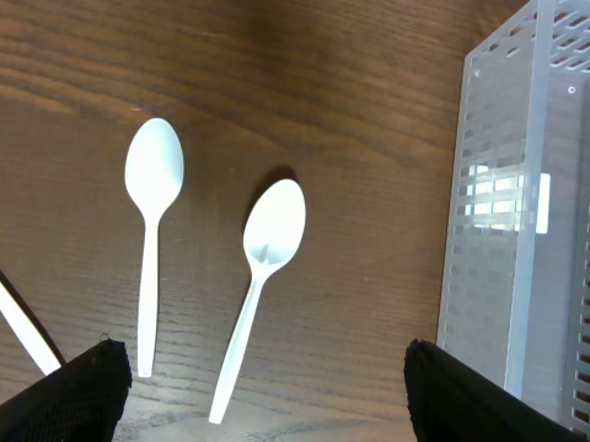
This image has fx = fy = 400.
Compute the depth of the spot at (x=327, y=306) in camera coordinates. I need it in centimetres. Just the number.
28
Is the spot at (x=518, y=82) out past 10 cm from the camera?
yes
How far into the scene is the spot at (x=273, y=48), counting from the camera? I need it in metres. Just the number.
0.28
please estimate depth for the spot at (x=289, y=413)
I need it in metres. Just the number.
0.27
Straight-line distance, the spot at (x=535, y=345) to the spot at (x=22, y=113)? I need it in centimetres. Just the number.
40
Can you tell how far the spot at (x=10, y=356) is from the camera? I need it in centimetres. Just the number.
24
